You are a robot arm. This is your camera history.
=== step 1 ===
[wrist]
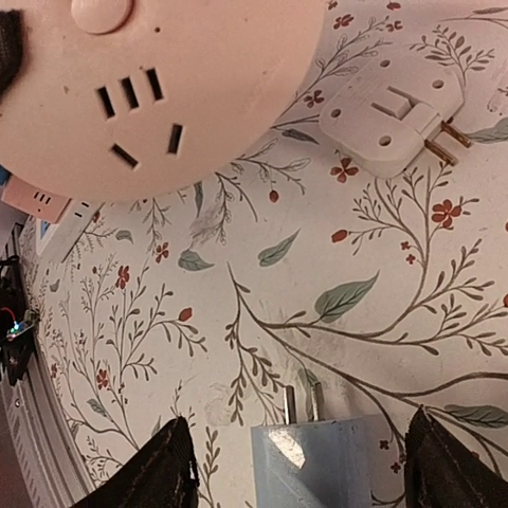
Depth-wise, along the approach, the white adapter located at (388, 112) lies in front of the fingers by 11 centimetres.
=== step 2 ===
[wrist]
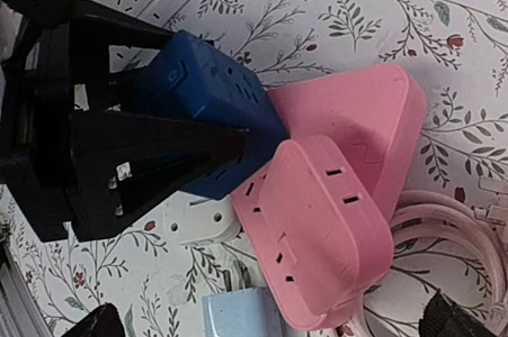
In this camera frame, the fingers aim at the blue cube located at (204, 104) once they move up.
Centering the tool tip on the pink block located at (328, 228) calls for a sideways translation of 2 centimetres right.
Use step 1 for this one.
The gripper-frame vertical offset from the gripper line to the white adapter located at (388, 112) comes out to 8 centimetres up.
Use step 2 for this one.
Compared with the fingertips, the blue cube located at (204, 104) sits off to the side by 3 centimetres left.
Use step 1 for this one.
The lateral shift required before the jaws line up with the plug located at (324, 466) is 1 centimetre right.
